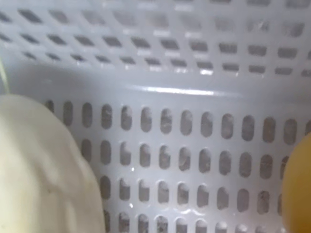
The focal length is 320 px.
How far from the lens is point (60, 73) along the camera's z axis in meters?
0.159

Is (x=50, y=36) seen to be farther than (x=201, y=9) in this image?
Yes

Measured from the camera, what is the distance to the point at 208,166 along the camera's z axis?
148 millimetres

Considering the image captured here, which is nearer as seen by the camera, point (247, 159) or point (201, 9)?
point (201, 9)

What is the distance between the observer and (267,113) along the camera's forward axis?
0.137 metres

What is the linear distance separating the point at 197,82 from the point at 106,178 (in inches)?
2.45

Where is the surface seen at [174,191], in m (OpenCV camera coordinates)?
(0.009, 0.033, 0.150)

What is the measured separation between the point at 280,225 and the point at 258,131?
4.2 cm

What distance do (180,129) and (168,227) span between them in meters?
0.045

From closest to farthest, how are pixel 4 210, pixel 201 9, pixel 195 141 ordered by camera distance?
1. pixel 201 9
2. pixel 4 210
3. pixel 195 141

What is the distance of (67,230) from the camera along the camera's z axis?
129mm

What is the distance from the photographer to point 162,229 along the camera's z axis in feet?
0.508

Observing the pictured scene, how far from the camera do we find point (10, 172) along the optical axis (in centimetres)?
12.7

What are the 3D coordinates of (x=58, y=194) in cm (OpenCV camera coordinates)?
(-3.5, 2.8, 13.0)

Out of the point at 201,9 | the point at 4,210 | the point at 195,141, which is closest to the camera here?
the point at 201,9

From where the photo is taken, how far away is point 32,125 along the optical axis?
135mm

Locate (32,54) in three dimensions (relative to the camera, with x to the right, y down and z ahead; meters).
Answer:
(-0.047, -0.022, 0.150)

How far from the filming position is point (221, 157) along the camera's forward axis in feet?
0.472

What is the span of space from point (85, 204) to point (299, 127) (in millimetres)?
96

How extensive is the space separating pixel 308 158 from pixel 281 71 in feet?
0.126

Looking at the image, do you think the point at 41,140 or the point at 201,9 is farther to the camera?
the point at 41,140

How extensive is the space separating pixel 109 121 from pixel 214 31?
0.078 metres

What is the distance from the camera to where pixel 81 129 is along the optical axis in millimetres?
164
